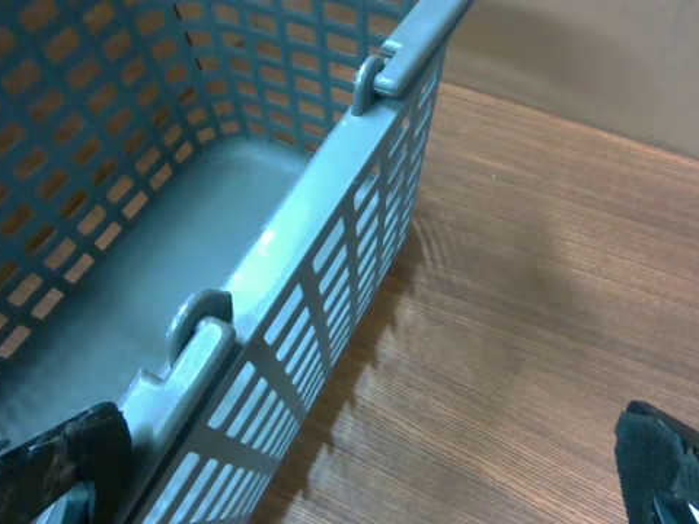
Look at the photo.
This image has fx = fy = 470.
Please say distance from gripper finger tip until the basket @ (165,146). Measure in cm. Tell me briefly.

The distance separating the basket @ (165,146) from the fingertips is 41.4 centimeters.

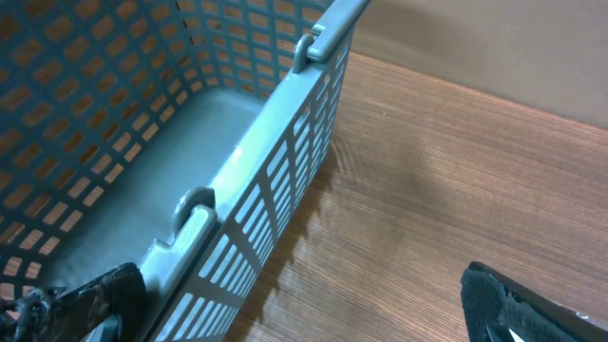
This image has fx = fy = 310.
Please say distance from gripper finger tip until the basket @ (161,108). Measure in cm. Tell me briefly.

The distance separating the basket @ (161,108) from the fingertips is 41.6 centimeters.

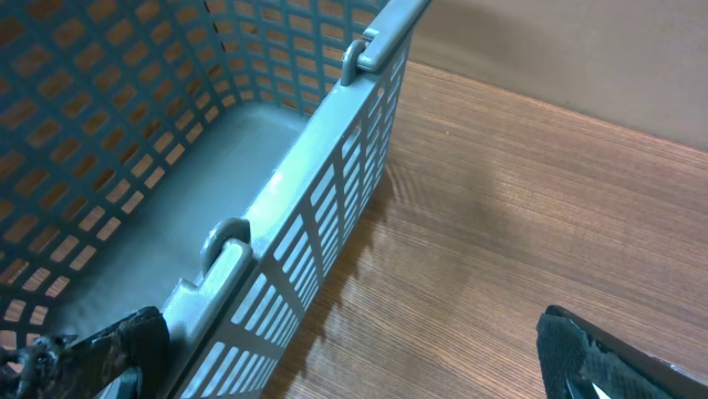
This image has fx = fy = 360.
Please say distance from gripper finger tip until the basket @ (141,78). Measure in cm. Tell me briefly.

The distance separating the basket @ (141,78) from the fingertips is 37.0 centimeters.

